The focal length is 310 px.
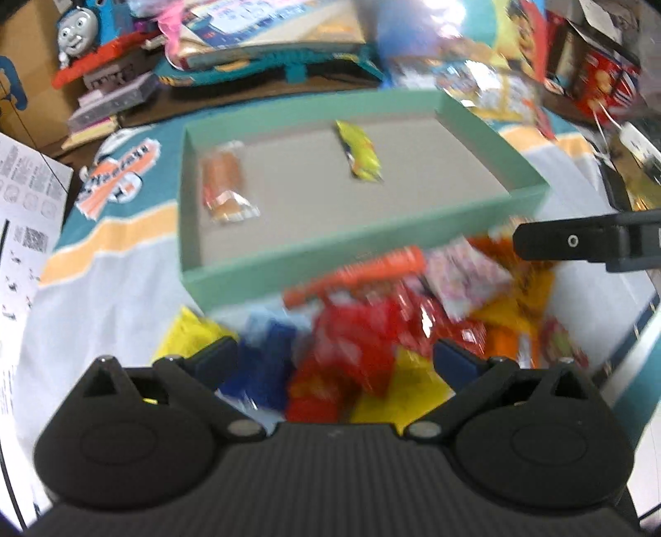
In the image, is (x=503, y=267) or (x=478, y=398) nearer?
(x=478, y=398)

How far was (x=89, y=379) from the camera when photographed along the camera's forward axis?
6.7 cm

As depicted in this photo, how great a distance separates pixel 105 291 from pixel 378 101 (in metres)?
0.420

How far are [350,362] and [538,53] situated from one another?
636 millimetres

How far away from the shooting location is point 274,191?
33.1 cm

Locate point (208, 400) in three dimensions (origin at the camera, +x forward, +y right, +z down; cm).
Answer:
(7.0, -3.3, 3.5)

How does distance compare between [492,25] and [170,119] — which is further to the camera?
[170,119]

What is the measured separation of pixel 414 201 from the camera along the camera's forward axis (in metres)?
0.327

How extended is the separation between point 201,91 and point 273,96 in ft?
0.508

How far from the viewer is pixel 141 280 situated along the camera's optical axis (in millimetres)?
262

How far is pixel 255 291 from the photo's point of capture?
0.791ft

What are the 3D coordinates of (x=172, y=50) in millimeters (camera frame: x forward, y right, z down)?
(394, -288, -385)

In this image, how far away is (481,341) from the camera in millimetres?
218

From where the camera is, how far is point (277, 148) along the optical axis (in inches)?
14.97

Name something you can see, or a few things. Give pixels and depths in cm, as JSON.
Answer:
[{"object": "shallow green box", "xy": [313, 264], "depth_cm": 24.1}, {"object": "orange snack packet", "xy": [225, 186], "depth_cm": 29.1}, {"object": "yellow snack packet", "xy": [359, 150], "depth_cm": 33.9}]

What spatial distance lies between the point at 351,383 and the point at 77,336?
0.263 metres

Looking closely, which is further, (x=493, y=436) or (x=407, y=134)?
(x=407, y=134)

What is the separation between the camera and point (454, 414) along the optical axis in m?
0.065
